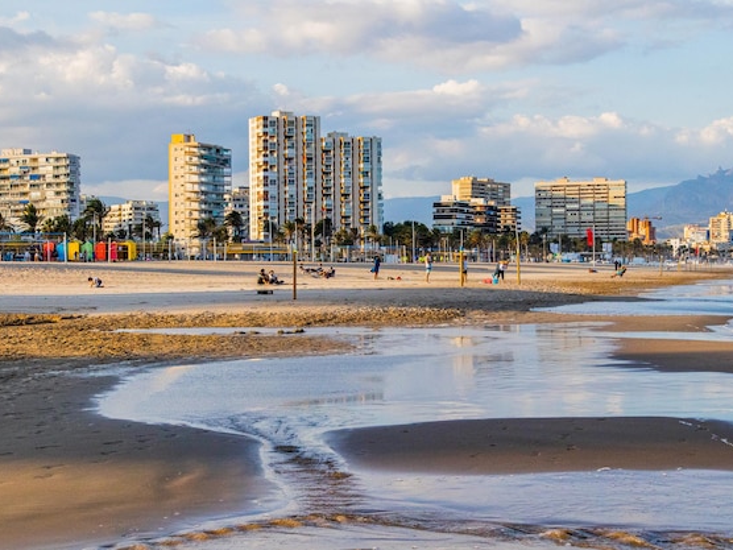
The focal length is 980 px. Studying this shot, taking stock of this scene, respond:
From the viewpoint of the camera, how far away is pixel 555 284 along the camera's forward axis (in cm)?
6693

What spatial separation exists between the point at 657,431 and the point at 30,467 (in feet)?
20.6

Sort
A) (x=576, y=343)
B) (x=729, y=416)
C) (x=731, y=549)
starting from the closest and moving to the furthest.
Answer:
(x=731, y=549) → (x=729, y=416) → (x=576, y=343)

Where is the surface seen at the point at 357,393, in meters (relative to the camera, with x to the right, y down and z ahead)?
(-0.12, 1.69, 13.97)

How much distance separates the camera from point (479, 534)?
252 inches

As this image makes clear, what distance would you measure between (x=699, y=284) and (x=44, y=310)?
60946 millimetres

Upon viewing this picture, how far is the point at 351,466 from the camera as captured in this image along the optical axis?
8828 mm

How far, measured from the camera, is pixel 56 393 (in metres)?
13.5

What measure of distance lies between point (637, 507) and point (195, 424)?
5631 millimetres

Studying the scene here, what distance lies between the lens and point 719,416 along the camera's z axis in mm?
11415

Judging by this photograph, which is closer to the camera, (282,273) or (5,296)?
(5,296)

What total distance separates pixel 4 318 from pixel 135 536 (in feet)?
75.5

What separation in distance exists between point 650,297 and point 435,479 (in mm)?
45203

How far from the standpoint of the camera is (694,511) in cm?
701

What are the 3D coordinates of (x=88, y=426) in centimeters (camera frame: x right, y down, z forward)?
(-309, 169, 1090)

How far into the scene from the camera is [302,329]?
2579 cm

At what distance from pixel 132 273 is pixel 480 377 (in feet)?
149

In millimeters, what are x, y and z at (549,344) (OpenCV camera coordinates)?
(4061, 1554, 21813)

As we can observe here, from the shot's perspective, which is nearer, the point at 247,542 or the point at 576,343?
the point at 247,542

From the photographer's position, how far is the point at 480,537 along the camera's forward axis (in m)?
6.34

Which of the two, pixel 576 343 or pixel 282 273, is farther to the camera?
pixel 282 273

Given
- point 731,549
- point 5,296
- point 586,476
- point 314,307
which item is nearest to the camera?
point 731,549

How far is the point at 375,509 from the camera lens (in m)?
7.12
